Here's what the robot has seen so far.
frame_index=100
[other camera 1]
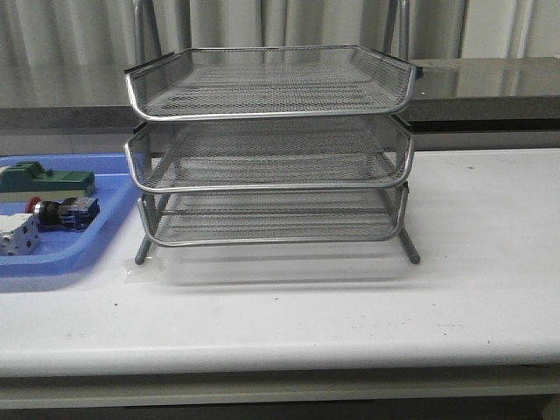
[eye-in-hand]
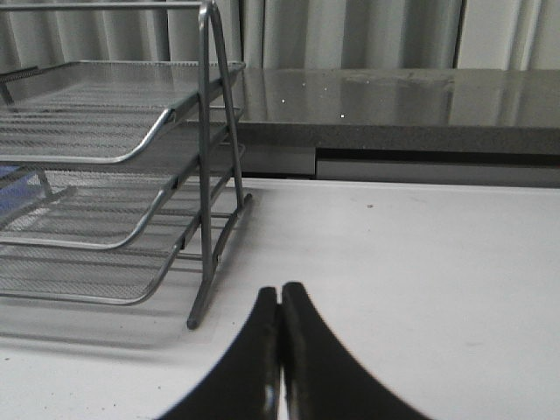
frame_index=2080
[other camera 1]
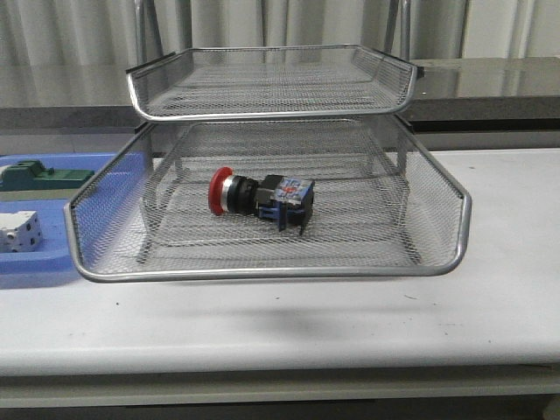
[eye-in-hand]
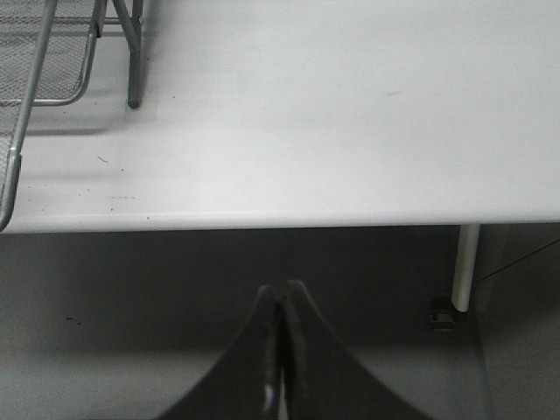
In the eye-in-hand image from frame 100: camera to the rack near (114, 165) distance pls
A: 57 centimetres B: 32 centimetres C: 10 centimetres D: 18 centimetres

B

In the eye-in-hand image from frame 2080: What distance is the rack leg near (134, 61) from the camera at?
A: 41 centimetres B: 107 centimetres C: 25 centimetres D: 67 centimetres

A

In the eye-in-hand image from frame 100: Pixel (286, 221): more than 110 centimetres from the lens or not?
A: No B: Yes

A

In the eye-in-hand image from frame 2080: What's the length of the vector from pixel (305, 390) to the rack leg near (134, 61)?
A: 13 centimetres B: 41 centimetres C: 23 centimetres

B

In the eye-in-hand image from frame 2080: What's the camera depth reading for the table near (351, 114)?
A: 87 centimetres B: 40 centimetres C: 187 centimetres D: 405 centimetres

B

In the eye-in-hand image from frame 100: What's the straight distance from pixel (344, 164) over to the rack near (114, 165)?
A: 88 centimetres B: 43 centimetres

B

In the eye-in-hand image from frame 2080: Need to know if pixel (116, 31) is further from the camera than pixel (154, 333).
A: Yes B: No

B

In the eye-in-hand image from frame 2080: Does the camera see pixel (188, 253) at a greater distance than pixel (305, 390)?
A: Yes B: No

A

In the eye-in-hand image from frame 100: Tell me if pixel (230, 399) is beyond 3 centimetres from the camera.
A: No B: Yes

B

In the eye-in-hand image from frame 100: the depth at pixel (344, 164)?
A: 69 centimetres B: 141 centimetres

A

